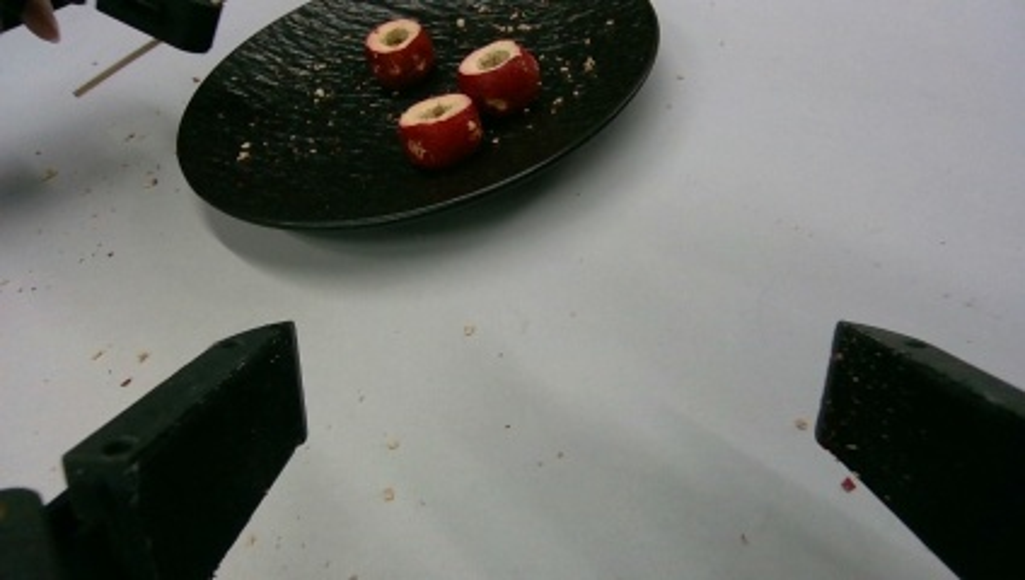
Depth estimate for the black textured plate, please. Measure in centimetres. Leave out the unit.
21.8

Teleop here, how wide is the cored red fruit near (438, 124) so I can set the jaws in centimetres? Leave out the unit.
2.8

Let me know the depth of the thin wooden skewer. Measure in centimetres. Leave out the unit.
34.7

